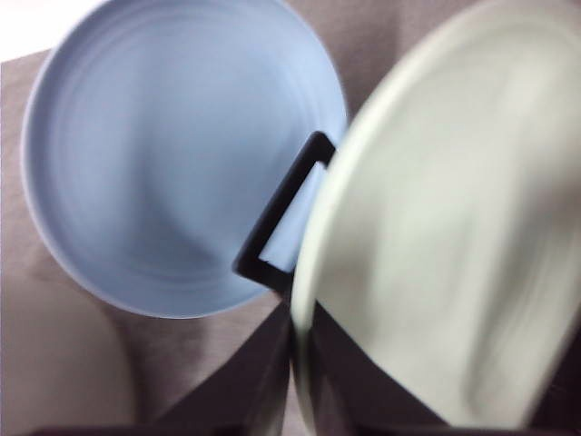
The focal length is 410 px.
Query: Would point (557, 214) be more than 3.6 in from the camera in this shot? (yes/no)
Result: yes
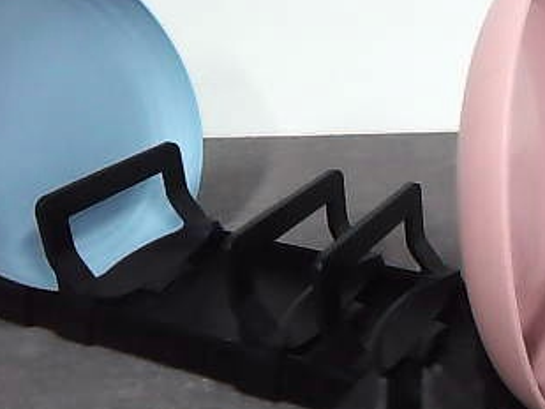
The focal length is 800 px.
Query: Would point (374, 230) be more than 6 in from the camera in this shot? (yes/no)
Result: yes
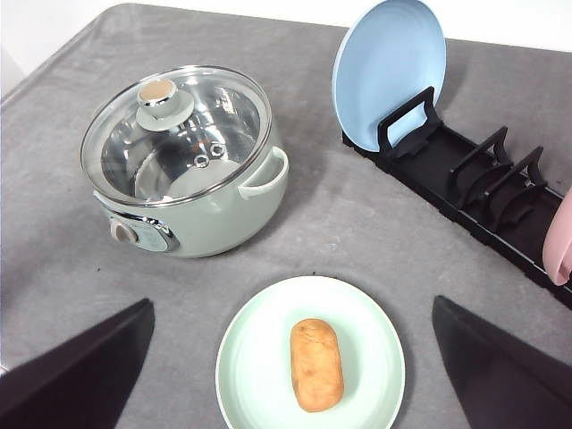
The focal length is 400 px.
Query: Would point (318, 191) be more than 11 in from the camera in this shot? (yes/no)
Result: yes
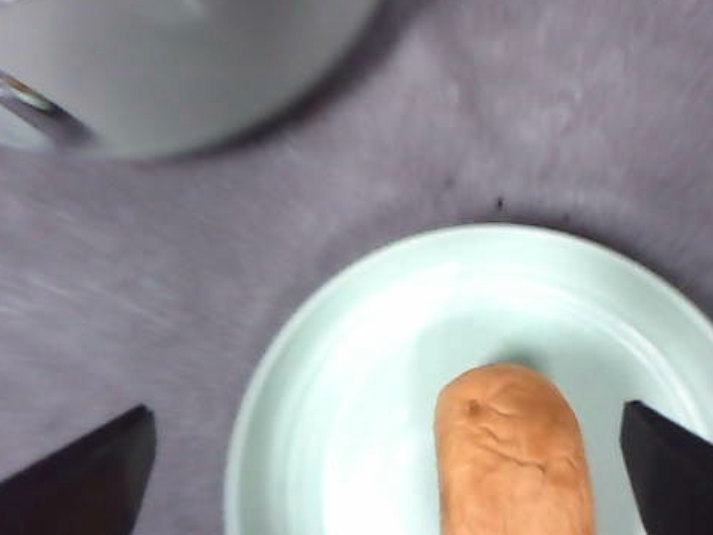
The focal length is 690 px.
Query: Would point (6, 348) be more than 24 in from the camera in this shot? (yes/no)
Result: no
